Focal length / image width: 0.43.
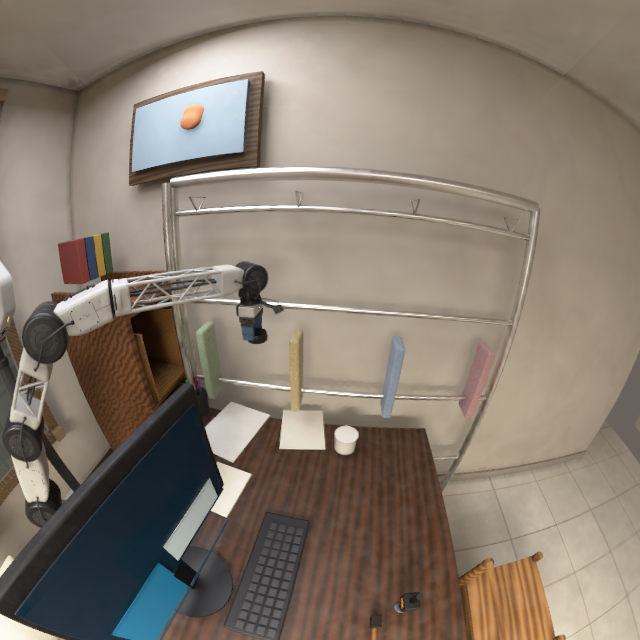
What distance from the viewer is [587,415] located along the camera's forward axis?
1356 mm

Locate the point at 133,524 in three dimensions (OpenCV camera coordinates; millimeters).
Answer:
(-353, 387, 331)

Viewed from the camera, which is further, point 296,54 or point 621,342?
point 621,342

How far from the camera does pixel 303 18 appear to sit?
27.60 inches

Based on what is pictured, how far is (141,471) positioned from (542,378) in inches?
75.46

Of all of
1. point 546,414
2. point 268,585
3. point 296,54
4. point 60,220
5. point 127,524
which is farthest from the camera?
point 546,414

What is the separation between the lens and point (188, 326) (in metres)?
1.145

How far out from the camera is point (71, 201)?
3.684ft

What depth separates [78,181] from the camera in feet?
3.515

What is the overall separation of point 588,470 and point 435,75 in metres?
3.188

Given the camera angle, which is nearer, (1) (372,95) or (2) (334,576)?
(2) (334,576)

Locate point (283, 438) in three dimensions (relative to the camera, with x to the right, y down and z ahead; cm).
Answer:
(-16.4, 53.3, 114.9)

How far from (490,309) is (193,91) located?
170.1cm

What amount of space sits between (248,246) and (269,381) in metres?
0.713

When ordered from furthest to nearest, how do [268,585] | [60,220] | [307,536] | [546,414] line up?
[546,414] → [60,220] → [307,536] → [268,585]

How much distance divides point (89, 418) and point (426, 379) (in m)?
2.284

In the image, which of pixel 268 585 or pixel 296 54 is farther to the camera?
pixel 296 54

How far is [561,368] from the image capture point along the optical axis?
1.231 metres

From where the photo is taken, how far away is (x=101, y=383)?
1.024 meters

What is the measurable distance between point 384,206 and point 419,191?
0.166 metres

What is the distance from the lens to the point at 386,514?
2.614 ft

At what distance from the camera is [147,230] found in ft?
3.842

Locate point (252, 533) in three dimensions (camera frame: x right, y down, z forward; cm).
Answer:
(-22.7, 71.9, 71.0)
